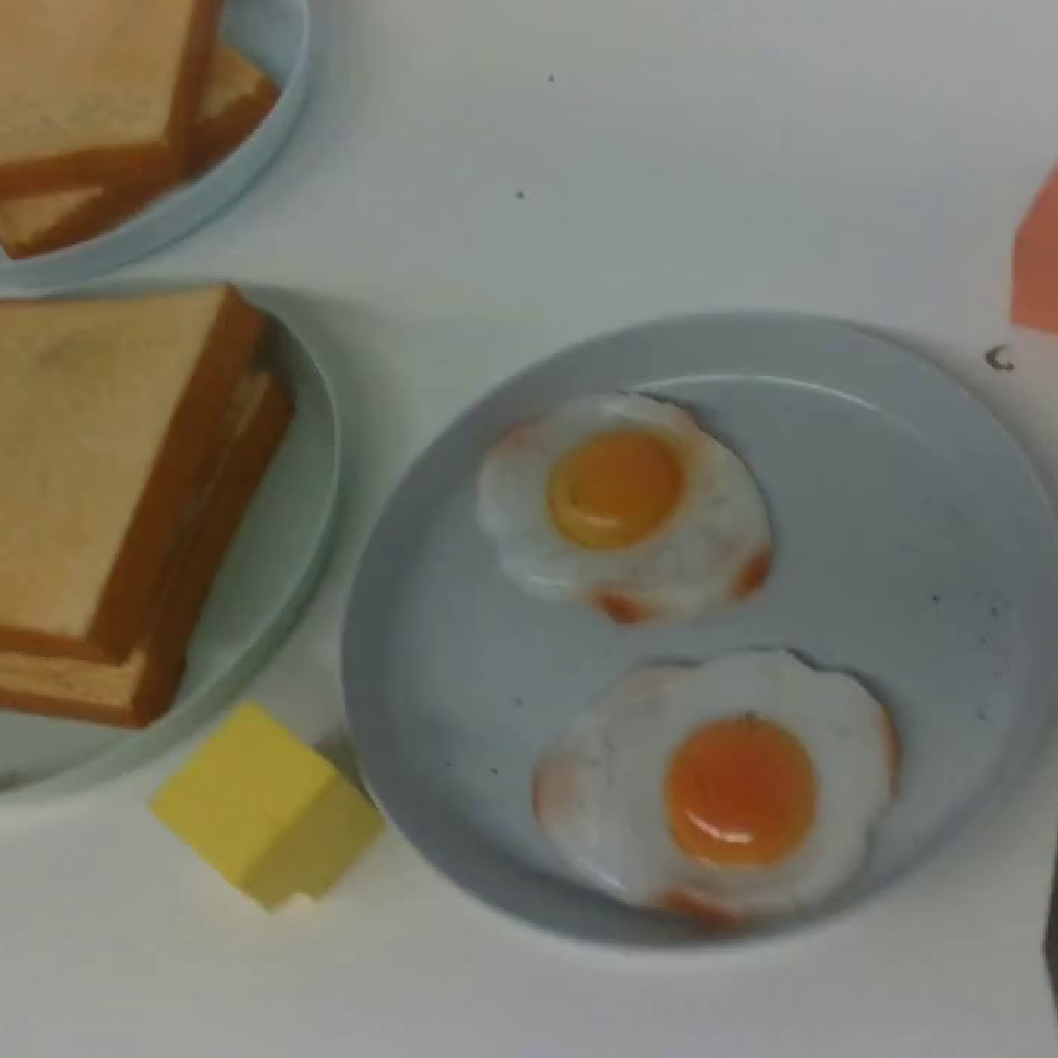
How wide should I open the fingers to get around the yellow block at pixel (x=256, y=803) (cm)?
4.7 cm
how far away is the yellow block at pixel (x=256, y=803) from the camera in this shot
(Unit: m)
0.316 m
